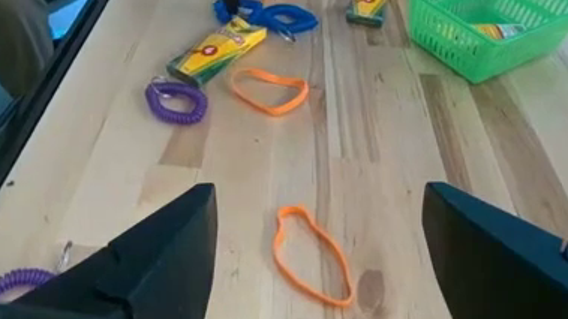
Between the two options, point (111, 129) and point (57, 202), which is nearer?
point (57, 202)

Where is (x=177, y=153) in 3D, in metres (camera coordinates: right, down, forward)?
(-0.079, -0.005, 0.363)

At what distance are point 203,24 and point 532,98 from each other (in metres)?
0.320

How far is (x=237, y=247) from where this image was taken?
12.31 inches

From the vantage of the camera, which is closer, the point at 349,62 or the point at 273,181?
the point at 273,181

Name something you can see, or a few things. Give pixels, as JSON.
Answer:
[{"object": "orange band", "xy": [310, 255]}]

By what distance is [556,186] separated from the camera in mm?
364

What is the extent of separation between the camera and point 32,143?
361mm

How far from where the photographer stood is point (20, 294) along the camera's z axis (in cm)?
28.3

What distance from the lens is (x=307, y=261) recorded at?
0.310 m

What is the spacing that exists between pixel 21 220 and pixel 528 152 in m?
0.374

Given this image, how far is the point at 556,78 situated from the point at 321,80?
228mm

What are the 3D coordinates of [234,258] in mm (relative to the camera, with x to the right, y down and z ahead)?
(-31, 61, 308)

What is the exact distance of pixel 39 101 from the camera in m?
0.391

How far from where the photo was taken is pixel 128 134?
37.3 cm

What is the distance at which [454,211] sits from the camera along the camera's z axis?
90 mm

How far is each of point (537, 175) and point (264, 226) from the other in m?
0.212

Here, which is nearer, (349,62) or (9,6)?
(349,62)
